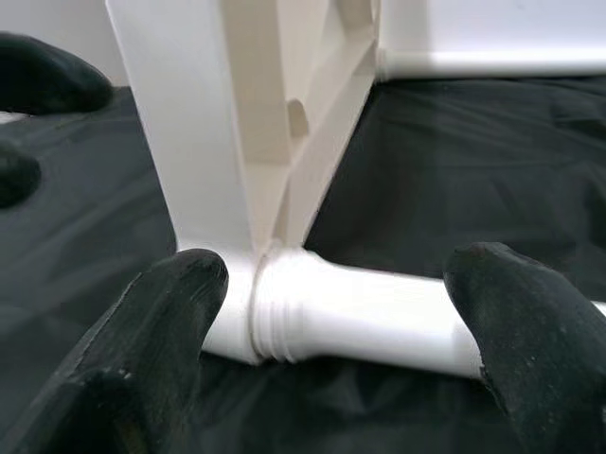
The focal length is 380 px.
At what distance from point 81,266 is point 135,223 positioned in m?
0.044

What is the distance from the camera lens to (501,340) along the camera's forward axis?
0.074m

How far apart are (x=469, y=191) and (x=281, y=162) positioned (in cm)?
13.9

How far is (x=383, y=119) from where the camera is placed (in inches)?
14.29

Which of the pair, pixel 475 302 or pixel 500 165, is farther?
pixel 500 165

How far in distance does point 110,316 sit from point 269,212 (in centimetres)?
10.0

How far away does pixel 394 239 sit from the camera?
21.5cm

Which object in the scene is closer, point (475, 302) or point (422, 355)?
point (475, 302)

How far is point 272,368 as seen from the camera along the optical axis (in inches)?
6.01

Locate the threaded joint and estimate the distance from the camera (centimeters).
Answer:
[276,317], 14.4 centimeters

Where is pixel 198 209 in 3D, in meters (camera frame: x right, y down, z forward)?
(-0.039, -0.005, 0.144)

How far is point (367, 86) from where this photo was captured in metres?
0.421

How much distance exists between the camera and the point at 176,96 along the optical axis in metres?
0.121

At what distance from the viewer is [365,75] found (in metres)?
0.412

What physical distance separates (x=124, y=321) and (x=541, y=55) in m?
0.543

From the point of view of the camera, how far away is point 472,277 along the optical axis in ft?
0.286

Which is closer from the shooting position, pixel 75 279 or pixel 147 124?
pixel 147 124

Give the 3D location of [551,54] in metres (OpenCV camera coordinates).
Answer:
(0.294, -0.198, 0.447)
